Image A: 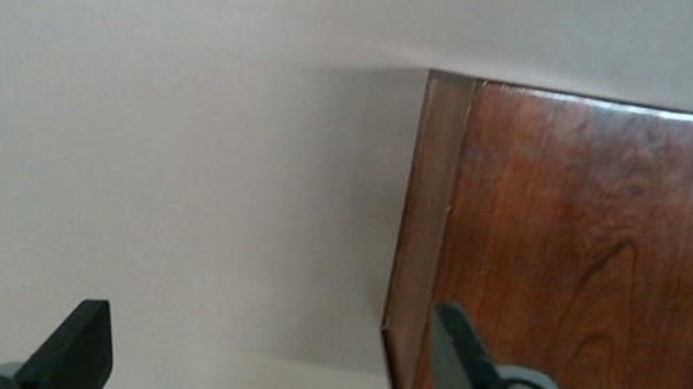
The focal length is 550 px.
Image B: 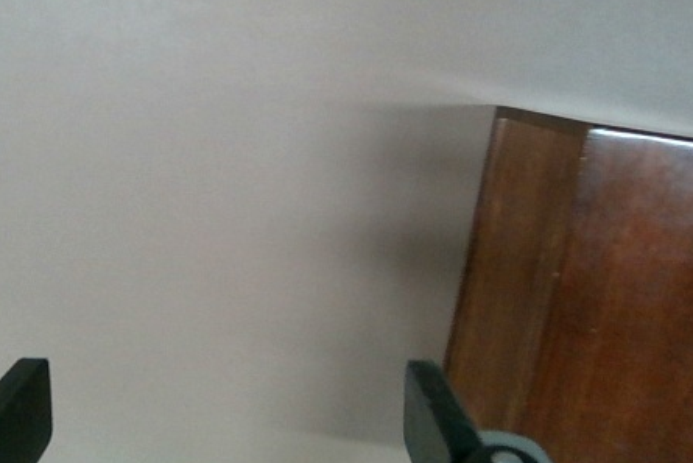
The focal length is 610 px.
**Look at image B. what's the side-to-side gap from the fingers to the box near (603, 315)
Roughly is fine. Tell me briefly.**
Probably 26 centimeters right.

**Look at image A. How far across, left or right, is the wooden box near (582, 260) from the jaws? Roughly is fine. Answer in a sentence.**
It's 25 centimeters right.

